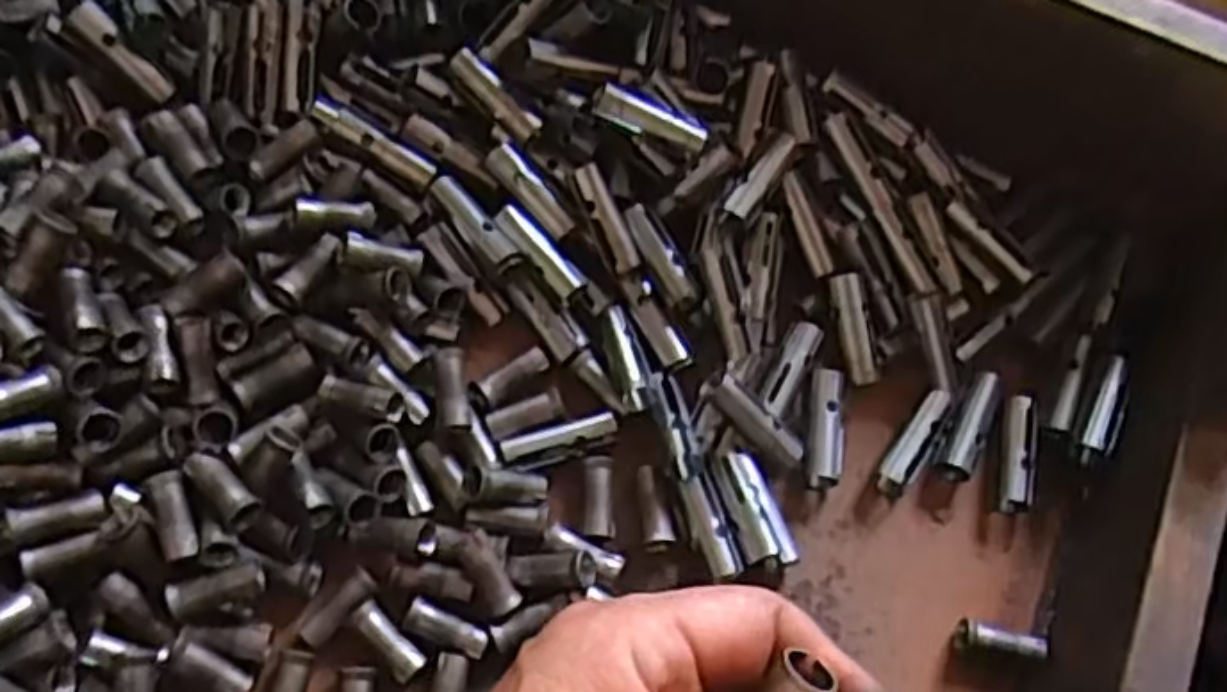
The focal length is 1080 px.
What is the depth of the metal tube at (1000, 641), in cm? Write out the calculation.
Opposite edges: (954, 632), (1048, 645)
Real span ≈ 2.8 cm
Apparent span = √((1048 − 954)² + (645 − 632)²) = 95 px
Depth = focal length × real span ÷ apparent span = 1080 × 2.8 ÷ 95 = 31.8 cm
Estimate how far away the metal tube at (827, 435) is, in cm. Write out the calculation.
Opposite edges: (830, 368), (823, 488)
Real span ≈ 3.9 cm
Apparent span = √((830 − 823)² + (488 − 368)²) = 120 px
Depth = focal length × real span ÷ apparent span = 1080 × 3.9 ÷ 120 = 35.1 cm
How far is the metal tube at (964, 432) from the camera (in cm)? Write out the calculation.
Opposite edges: (992, 371), (950, 478)
Real span ≈ 3.8 cm
Apparent span = √((992 − 950)² + (478 − 371)²) = 115 px
Depth = focal length × real span ÷ apparent span = 1080 × 3.8 ÷ 115 = 35.7 cm
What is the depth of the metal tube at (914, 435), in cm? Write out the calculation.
Opposite edges: (947, 391), (884, 492)
Real span ≈ 3.8 cm
Apparent span = √((947 − 884)² + (492 − 391)²) = 119 px
Depth = focal length × real span ÷ apparent span = 1080 × 3.8 ÷ 119 = 34.5 cm
